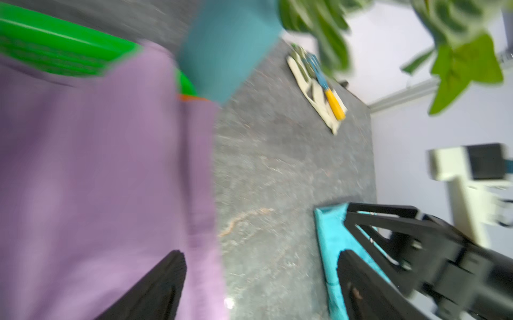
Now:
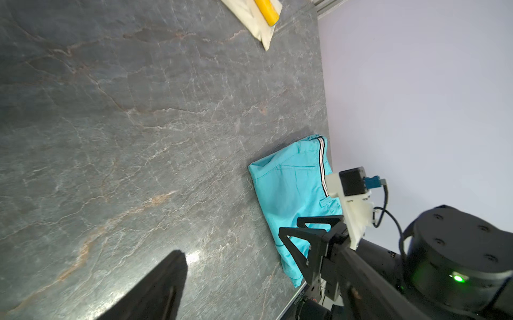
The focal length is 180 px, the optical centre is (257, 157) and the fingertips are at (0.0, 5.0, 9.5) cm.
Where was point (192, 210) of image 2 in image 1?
[278, 226]
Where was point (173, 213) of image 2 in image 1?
[270, 223]
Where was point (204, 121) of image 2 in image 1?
[293, 171]
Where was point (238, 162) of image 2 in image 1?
[308, 204]
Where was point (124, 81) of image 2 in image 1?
[264, 142]
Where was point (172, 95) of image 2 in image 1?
[282, 152]
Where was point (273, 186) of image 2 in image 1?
[331, 230]
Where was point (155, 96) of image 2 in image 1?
[274, 151]
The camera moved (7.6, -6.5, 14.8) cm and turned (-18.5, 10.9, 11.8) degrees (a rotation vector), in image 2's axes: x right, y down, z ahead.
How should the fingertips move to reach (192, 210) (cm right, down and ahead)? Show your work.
Match in image 1: (278, 226)
Lens distortion: small
With the camera's turn undone = (278, 226) rotated by (18.5, -10.9, -11.8) degrees = (250, 163)
Disparity in x = 250 - 192 = 58 px
Pixels from centre = 250 - 257 = -7 px
Depth = (focal length * move right - pixels from centre * move ahead) / disparity = (180 * 7.6 - (-7) * 14.8) / 58 = (1368 - (-103.6)) / 58 = 1471.6 / 58 = 25.4 cm
Right of the camera ~ -9.3 cm
Down from the camera ~ 7.0 cm
Offset = (right, down, depth) - fingertips = (-9.3, 7.0, 25.4) - (0.0, 5.0, 9.5) = (-9.3, 2.0, 15.9) cm
Between the fingers? no
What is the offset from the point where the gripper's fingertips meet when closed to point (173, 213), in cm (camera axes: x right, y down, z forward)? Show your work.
Match in image 1: (270, 223)
Lens distortion: small
With the camera's turn undone = (270, 223) rotated by (18.5, -10.9, -11.8) degrees = (243, 162)
Disparity in x = 243 - 173 = 70 px
Pixels from centre = 243 - 257 = -14 px
Depth = (focal length * move right - pixels from centre * move ahead) / disparity = (180 * 7.6 - (-14) * 14.8) / 70 = (1368 - (-207.2)) / 70 = 1575.2 / 70 = 22.5 cm
Right of the camera ~ -10.6 cm
Down from the camera ~ 6.5 cm
Offset = (right, down, depth) - fingertips = (-10.6, 6.5, 22.5) - (0.0, 5.0, 9.5) = (-10.6, 1.5, 13.0) cm
Between the fingers? no
